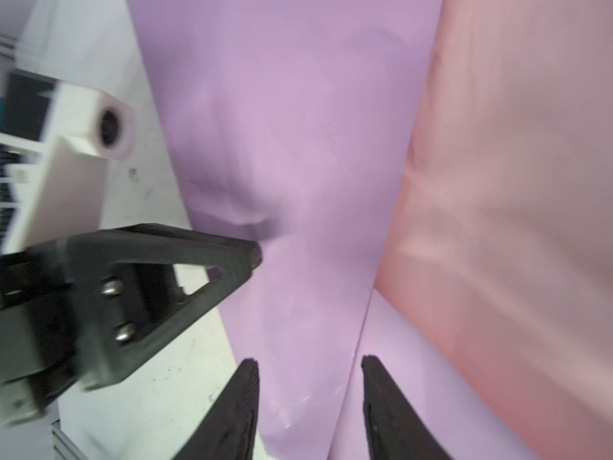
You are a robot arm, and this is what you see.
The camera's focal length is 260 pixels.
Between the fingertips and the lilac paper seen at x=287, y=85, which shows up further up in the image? the lilac paper seen at x=287, y=85
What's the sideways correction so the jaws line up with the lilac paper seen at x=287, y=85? 9 mm to the left
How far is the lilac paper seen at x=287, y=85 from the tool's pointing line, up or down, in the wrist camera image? 87 mm up
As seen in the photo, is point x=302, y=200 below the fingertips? no
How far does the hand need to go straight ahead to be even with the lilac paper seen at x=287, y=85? 102 mm
